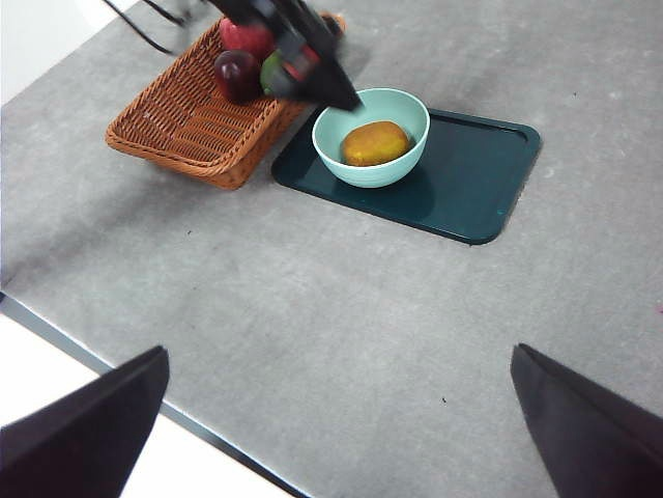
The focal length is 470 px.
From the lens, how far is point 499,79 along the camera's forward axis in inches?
22.30

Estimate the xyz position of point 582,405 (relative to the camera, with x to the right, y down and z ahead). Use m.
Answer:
(0.047, 0.031, 0.091)

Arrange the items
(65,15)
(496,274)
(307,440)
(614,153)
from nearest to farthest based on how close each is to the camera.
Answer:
(307,440) → (496,274) → (614,153) → (65,15)

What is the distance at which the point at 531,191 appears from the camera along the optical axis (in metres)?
0.463

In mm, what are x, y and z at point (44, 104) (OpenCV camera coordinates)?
(-459, -223, 728)

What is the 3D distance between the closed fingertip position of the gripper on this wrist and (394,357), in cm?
27.8

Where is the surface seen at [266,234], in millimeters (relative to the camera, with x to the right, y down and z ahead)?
(-77, -14, 494)

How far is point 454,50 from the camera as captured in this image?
0.615 metres

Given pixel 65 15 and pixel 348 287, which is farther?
pixel 65 15

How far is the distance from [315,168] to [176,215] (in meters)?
0.167

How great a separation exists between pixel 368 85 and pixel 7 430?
587mm

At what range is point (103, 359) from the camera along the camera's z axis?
44.3 centimetres

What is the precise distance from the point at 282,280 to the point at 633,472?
39.1cm

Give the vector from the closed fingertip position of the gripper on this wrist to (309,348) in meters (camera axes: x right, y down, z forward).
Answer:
(-0.028, 0.058, 0.286)

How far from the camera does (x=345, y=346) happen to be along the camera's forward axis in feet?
1.326

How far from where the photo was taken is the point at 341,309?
0.425 meters

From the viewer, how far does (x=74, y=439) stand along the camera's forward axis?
0.282 feet

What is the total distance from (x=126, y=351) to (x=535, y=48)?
582 millimetres

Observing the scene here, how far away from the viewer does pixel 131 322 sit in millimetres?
460

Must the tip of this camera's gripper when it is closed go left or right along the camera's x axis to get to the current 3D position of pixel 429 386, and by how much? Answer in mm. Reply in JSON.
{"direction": "right", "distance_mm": 70}

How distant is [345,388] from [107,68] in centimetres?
66.7

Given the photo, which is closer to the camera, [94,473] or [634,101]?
[94,473]

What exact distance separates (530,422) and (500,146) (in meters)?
0.435

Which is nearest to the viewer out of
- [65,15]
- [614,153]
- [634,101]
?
[614,153]

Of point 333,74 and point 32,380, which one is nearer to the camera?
point 333,74

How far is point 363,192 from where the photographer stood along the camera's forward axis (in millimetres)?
498

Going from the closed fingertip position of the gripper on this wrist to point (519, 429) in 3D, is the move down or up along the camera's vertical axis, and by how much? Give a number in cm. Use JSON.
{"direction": "down", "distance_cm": 10.2}
